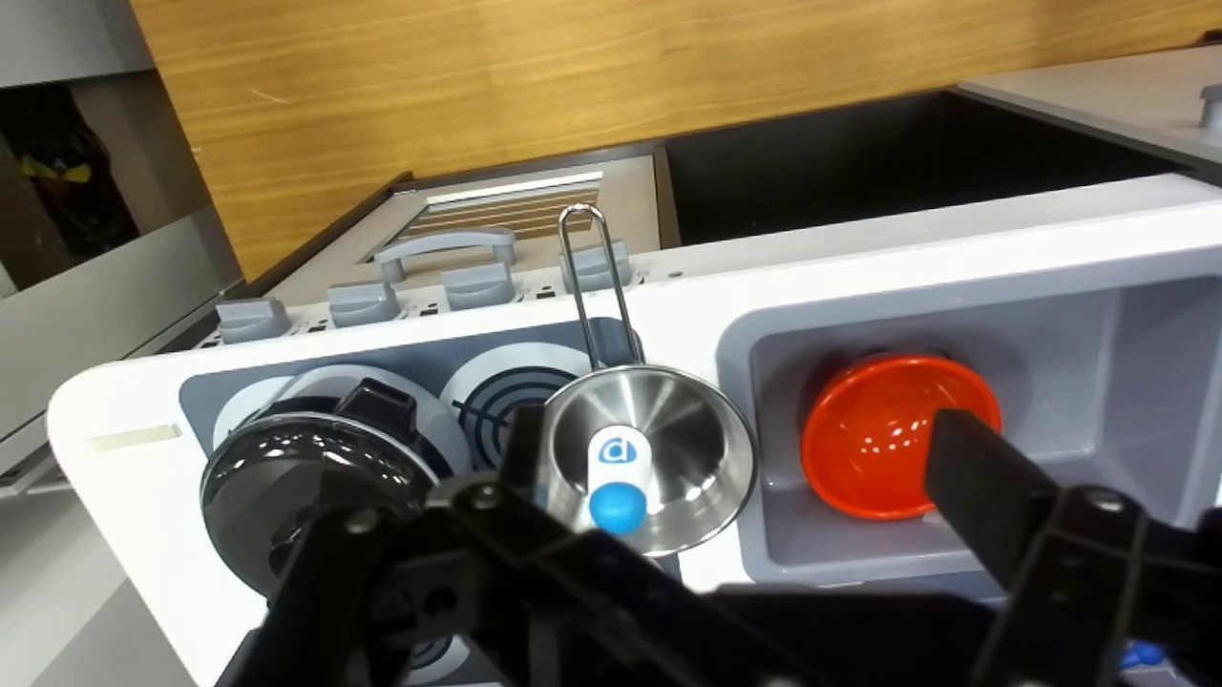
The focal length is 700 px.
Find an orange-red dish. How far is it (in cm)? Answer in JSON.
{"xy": [868, 429], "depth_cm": 43.2}
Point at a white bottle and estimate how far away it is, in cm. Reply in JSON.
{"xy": [620, 463], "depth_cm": 34.8}
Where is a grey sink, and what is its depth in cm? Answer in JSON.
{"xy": [1045, 387], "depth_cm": 44.1}
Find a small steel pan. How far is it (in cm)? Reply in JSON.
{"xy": [701, 419], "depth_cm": 37.3}
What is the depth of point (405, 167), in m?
0.851
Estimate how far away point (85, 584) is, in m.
0.689
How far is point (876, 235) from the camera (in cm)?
36.9
